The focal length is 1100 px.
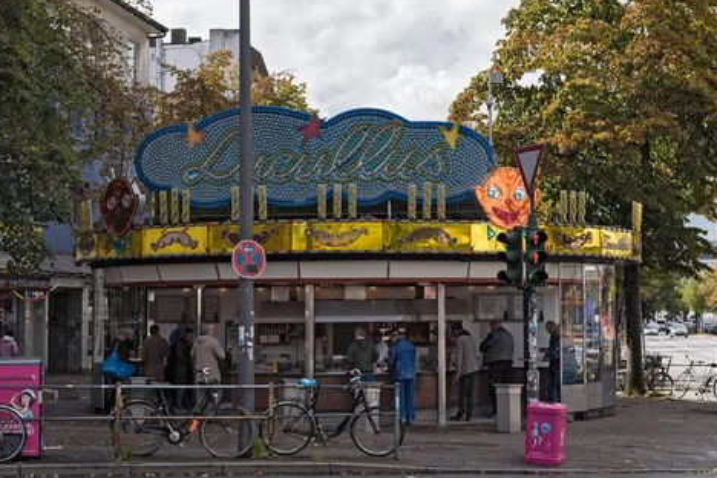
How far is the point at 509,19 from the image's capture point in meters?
31.7

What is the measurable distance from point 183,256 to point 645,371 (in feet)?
51.3

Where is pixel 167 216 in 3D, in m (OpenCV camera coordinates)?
(-3.63, -0.42, 20.98)

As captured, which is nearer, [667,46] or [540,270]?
[540,270]

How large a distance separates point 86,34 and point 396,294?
8.78m

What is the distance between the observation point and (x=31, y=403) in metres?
14.7

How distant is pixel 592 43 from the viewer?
90.7ft

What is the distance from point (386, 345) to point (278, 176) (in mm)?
3893

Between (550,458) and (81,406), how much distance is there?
12060 millimetres

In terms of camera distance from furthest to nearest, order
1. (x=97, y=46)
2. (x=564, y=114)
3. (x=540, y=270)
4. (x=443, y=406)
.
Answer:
(x=564, y=114) > (x=97, y=46) > (x=443, y=406) > (x=540, y=270)

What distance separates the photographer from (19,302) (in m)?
35.0

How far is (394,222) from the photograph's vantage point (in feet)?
64.4

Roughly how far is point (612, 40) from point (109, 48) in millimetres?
12396

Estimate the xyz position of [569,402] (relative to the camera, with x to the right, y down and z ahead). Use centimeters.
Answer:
(402, 312, 2101)

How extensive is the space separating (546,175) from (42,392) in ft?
54.0

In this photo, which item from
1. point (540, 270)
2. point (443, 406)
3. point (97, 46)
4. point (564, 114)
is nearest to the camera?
point (540, 270)

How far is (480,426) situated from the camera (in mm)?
19786

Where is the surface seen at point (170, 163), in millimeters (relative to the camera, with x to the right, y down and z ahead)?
(-3812, -1541, 22386)

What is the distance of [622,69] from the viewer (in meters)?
27.3

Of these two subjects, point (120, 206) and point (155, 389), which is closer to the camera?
point (155, 389)

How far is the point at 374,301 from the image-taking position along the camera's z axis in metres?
21.9

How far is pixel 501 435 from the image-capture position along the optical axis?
18.4 meters

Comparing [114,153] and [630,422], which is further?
[114,153]
